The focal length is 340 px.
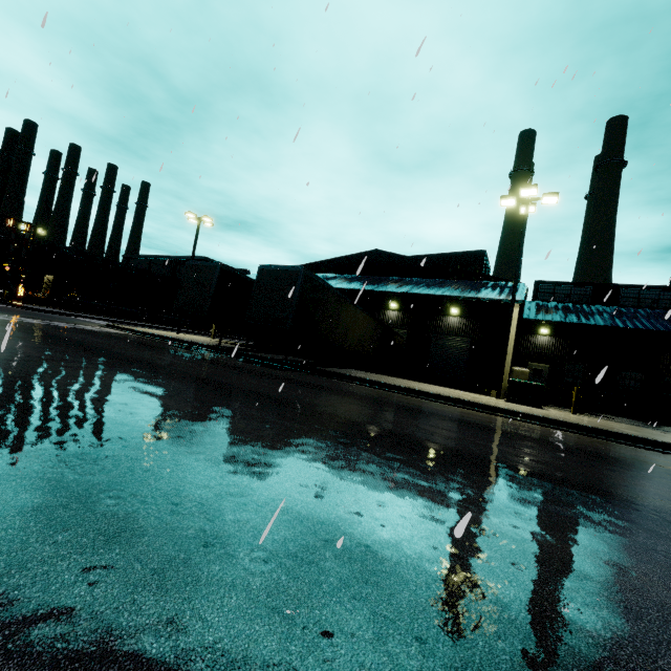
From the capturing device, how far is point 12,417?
3.61 meters

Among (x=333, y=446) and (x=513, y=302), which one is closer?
(x=333, y=446)

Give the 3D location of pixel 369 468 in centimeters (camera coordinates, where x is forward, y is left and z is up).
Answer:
(397, -40, -157)

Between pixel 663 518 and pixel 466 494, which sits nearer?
pixel 466 494

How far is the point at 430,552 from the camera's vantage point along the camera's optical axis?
2.42 m

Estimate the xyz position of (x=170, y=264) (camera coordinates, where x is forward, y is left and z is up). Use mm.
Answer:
(78312, 38544, 16519)

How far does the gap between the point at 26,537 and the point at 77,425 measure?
7.20 ft

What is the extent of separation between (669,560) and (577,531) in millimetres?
673

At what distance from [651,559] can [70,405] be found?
6.47 m

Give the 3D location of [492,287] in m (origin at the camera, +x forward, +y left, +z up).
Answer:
(22.67, -10.59, 3.22)

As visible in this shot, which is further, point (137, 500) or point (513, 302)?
point (513, 302)

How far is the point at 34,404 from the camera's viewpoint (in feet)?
13.8

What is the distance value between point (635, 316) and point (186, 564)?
1217 inches

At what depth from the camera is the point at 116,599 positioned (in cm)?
157

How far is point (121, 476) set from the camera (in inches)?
108

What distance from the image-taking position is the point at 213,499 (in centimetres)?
262

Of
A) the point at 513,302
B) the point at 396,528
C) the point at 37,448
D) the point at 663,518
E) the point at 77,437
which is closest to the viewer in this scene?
the point at 396,528

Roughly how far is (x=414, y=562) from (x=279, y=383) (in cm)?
823

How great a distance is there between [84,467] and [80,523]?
2.95ft

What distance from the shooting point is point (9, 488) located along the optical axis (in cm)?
231

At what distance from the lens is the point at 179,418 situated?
183 inches

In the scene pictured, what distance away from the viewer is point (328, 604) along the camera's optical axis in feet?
5.77

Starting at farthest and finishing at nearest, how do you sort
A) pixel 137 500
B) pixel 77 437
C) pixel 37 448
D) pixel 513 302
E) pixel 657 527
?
pixel 513 302 > pixel 657 527 > pixel 77 437 > pixel 37 448 > pixel 137 500
